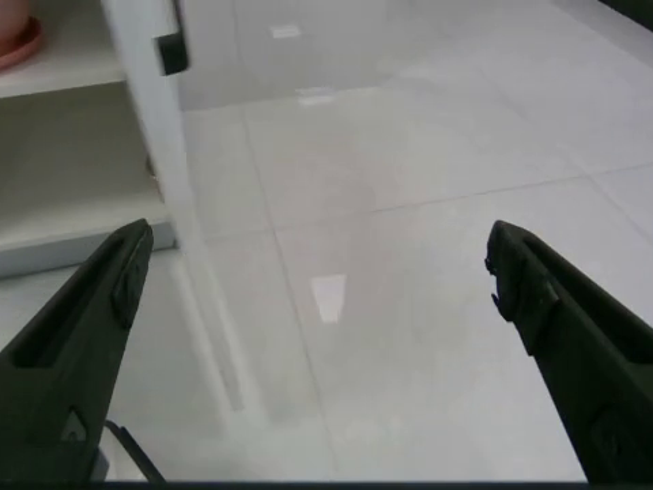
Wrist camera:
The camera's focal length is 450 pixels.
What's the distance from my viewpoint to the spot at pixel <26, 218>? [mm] 685 millimetres or so.
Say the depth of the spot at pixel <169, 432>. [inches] The spot at pixel <169, 432> sits about 24.3 inches away.
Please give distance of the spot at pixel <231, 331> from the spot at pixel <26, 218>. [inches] They're about 15.1 inches apart.
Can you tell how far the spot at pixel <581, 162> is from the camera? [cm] The spot at pixel <581, 162> sits about 102.2 centimetres away.
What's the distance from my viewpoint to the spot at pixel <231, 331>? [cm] Close to 72.0 centimetres.
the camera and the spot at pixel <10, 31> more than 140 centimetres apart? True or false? False
